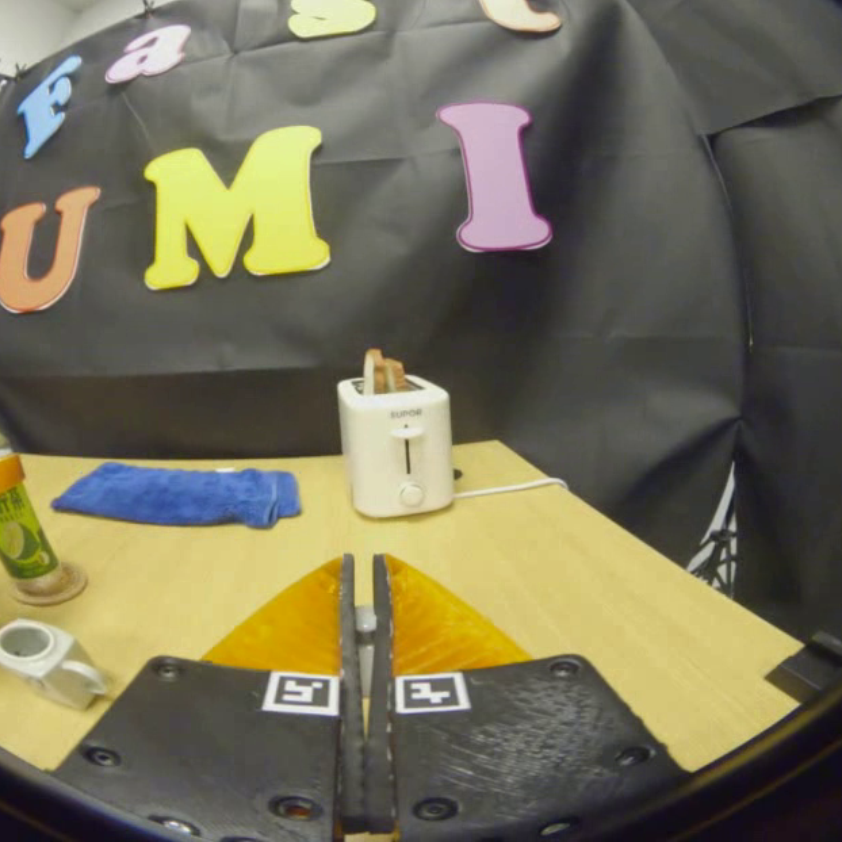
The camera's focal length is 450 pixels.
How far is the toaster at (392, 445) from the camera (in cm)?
53.3
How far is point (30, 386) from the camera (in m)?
0.82
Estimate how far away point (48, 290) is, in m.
0.78
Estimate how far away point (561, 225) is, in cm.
62.7
